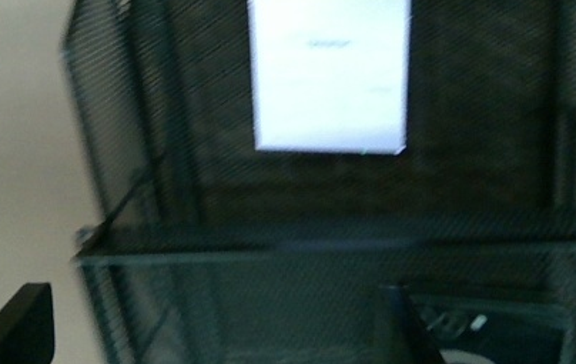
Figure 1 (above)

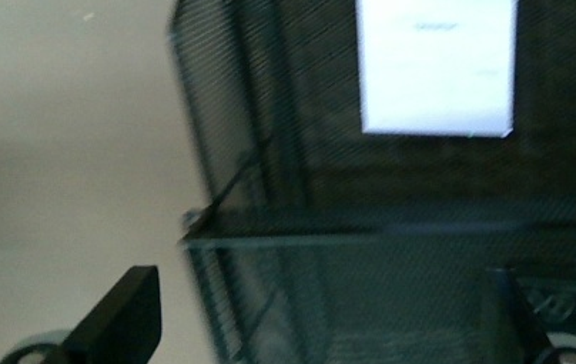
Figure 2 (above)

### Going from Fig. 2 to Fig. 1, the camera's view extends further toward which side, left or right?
Right.

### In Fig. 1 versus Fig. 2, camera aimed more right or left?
Right.

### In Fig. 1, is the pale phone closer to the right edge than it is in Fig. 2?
No.

